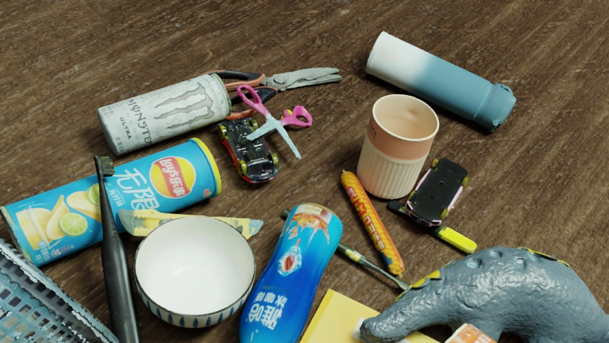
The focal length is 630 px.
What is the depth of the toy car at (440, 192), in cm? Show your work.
Endpoints: (457, 163), (417, 222)
Real size ~ 9.2 cm
Apparent size = sqrt((457 - 417)**2 + (222 - 163)**2) = 71 px
Depth = focal length * real size / apparent size = 630 * 9.2 / 71 = 81.6 cm
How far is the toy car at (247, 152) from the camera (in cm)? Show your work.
Endpoints: (232, 120), (267, 182)
Real size ~ 8.8 cm
Apparent size = sqrt((267 - 232)**2 + (182 - 120)**2) = 71 px
Depth = focal length * real size / apparent size = 630 * 8.8 / 71 = 78.1 cm
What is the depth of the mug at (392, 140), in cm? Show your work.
Endpoints: (411, 96), (383, 199)
Real size ~ 13.5 cm
Apparent size = sqrt((411 - 383)**2 + (199 - 96)**2) = 107 px
Depth = focal length * real size / apparent size = 630 * 13.5 / 107 = 79.5 cm
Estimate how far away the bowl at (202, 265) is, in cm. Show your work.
Endpoints: (133, 272), (255, 272)
Real size ~ 12.5 cm
Apparent size = 255 - 133 = 122 px
Depth = focal length * real size / apparent size = 630 * 12.5 / 122 = 64.5 cm
